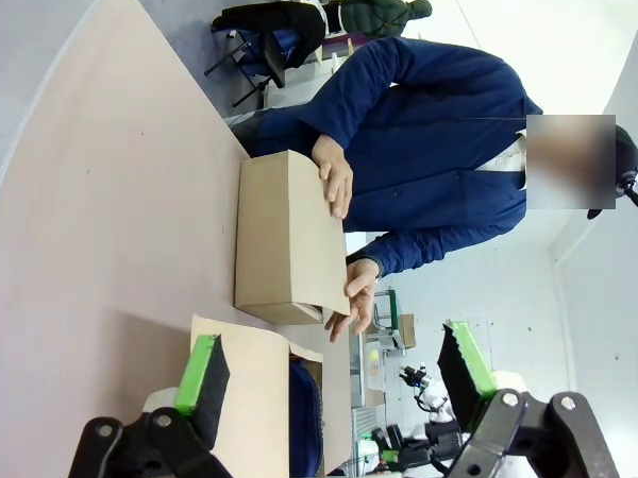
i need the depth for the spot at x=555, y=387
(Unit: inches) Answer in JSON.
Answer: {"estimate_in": 125.0}
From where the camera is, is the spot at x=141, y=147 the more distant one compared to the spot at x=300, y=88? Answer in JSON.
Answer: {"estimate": false}
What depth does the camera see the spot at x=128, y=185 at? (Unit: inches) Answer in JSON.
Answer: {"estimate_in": 13.6}
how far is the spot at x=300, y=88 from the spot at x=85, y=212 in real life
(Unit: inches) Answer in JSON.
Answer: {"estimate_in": 100.5}
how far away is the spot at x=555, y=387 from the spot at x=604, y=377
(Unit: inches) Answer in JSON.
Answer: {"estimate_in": 28.1}
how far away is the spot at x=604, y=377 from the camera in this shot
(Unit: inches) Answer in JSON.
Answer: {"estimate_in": 99.6}
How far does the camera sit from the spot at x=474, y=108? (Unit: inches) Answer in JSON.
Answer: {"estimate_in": 27.2}
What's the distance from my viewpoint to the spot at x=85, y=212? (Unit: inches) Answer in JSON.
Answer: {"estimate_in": 11.3}
